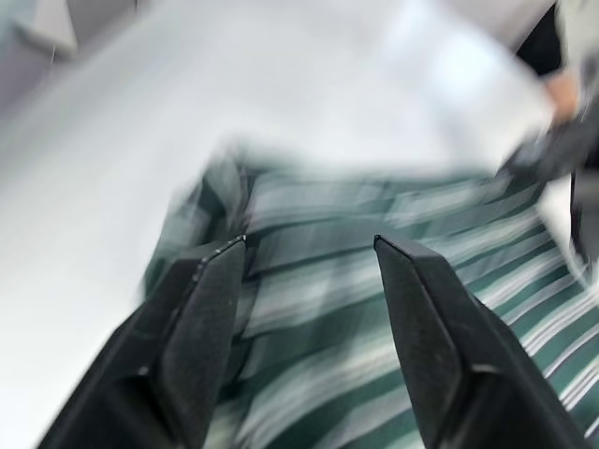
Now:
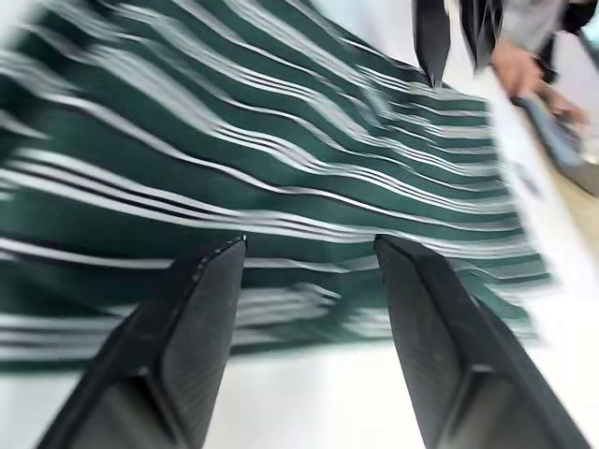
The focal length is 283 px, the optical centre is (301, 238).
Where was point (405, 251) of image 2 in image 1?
on the gripper
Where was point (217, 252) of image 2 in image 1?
on the gripper
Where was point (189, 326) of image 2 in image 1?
on the gripper
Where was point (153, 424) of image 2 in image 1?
on the gripper
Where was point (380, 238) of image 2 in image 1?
on the gripper
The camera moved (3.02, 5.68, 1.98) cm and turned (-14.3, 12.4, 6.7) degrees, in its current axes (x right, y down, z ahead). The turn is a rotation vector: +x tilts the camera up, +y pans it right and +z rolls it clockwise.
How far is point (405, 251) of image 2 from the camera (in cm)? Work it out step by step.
In image 1: it moves with the camera, so can't triangulate
Estimated depth ≈ 7.8 cm
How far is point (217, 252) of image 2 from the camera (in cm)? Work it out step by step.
In image 1: it moves with the camera, so can't triangulate
Estimated depth ≈ 7.8 cm
